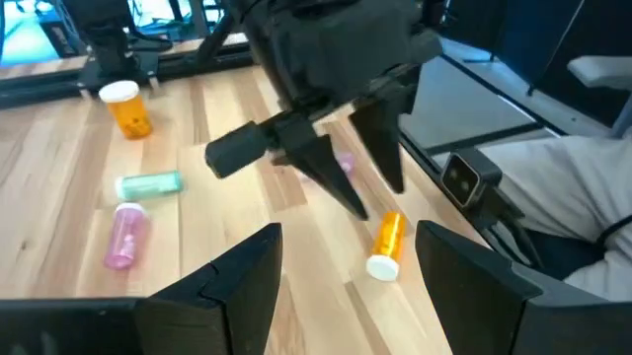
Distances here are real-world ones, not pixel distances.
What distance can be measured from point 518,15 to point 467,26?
54.6 cm

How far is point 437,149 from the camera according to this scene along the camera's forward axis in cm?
174.7

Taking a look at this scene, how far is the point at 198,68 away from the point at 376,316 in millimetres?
514

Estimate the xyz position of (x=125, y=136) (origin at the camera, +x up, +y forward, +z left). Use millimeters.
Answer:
(60, 436, 266)

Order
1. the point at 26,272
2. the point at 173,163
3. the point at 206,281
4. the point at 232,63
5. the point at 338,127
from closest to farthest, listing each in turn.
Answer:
the point at 206,281
the point at 26,272
the point at 173,163
the point at 338,127
the point at 232,63

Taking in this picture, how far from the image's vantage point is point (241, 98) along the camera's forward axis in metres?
0.51

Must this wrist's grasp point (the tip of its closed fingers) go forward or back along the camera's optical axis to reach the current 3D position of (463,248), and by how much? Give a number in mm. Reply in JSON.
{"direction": "back", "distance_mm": 28}

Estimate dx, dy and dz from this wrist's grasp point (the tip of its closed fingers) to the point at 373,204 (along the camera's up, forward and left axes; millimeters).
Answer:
(-7, 232, -48)

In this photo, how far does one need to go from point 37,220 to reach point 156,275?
0.548 feet

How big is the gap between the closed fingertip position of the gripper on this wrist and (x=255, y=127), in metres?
0.10

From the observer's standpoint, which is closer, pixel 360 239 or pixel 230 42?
pixel 360 239

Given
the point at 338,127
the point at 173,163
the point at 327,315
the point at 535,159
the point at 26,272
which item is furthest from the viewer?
the point at 535,159

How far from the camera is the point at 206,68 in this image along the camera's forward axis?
1.883ft

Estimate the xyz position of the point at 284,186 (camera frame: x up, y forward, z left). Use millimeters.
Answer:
(-7, 362, 39)

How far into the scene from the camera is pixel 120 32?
0.51 m

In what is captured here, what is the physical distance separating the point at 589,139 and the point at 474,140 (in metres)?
1.19

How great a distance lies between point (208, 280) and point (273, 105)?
450 mm

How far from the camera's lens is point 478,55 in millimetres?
2599

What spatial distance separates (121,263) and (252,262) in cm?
27.8

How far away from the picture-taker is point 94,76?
0.52 meters

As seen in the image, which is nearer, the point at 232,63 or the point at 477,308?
the point at 477,308

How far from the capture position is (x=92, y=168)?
15.53 inches

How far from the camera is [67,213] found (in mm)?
341

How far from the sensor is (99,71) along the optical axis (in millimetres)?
535

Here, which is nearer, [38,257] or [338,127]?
[38,257]

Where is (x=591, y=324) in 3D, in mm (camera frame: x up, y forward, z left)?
(-21, 45, -39)

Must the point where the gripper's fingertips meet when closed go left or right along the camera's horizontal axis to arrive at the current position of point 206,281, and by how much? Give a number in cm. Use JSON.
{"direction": "left", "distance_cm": 3.3}
